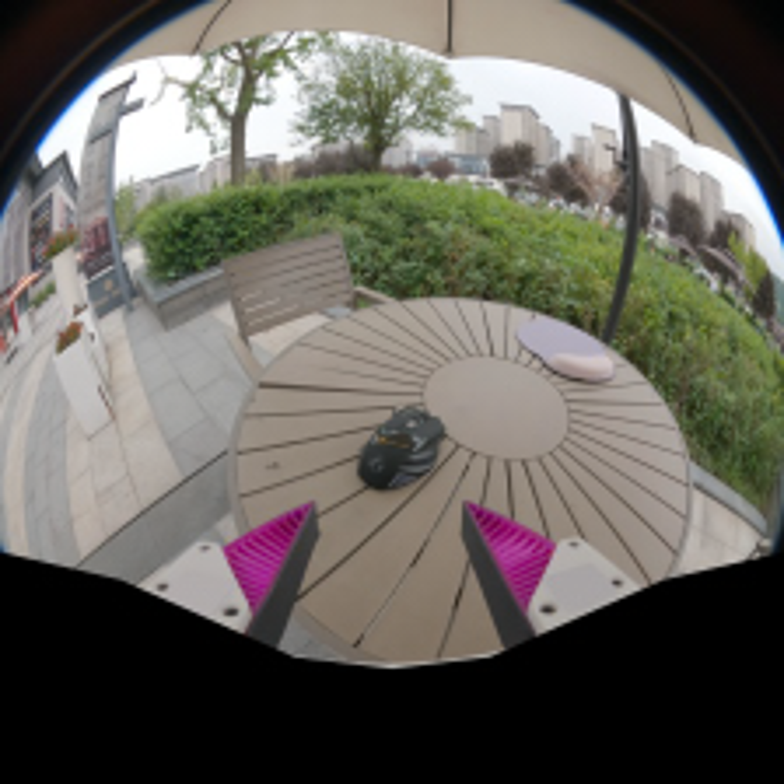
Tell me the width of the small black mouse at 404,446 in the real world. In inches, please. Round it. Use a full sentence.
Measured across, the small black mouse at 404,446 comes to 3 in.
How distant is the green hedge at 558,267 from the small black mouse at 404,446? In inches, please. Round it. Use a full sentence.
The estimated distance from the green hedge at 558,267 to the small black mouse at 404,446 is 67 in.
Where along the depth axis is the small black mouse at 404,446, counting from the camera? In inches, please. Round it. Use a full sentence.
Measured from the camera, the small black mouse at 404,446 is 14 in away.
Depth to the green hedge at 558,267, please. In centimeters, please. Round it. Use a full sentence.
The green hedge at 558,267 is at a depth of 152 cm.
